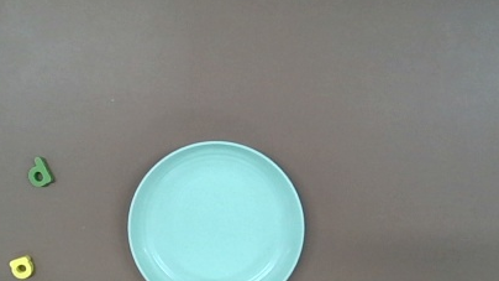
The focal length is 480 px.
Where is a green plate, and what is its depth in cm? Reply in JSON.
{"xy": [215, 216], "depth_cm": 55.7}
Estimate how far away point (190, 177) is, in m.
0.549
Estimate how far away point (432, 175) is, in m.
0.545
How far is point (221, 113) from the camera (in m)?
0.544
